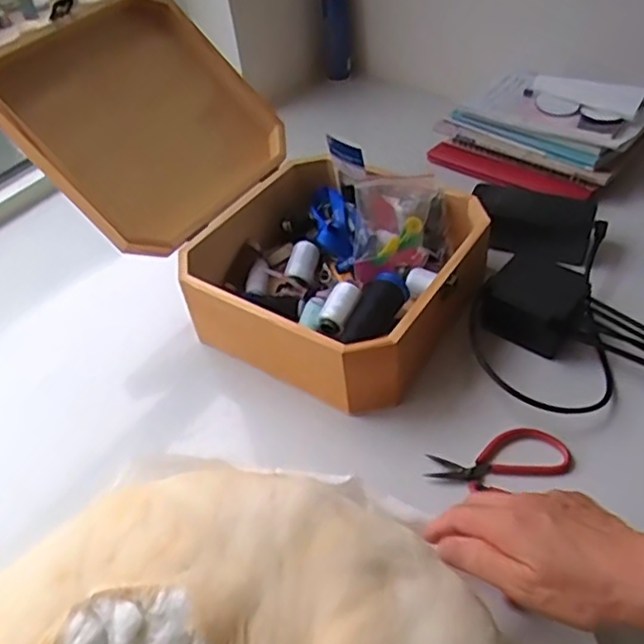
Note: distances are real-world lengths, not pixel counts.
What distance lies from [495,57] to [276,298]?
44.2cm

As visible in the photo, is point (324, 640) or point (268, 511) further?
point (268, 511)

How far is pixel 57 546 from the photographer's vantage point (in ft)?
1.351

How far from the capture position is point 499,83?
0.863 metres

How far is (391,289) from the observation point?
63.8 centimetres

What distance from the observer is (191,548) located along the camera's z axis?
1.320ft

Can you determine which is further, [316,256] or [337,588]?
[316,256]

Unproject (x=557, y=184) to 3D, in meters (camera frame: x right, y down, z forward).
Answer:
(0.281, -0.164, 0.759)

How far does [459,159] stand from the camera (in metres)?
0.829

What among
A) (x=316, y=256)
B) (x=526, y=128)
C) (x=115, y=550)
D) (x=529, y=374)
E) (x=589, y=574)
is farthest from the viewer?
(x=526, y=128)

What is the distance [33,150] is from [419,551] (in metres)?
0.475

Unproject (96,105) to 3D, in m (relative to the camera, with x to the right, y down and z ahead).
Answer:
(-0.245, -0.235, 0.701)

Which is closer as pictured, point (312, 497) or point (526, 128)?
point (312, 497)

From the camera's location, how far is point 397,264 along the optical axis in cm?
65.3

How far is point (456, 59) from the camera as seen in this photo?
864 mm

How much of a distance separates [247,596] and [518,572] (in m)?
0.159

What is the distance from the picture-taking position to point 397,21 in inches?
34.50

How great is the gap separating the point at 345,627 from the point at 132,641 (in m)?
0.120

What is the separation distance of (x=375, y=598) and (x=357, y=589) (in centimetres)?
1.2

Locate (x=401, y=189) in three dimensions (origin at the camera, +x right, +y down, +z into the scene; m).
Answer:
(0.080, -0.134, 0.647)

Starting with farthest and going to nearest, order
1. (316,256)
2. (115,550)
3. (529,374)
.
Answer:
(316,256) > (529,374) > (115,550)

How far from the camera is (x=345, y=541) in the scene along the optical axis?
1.328ft

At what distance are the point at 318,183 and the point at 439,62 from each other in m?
0.326
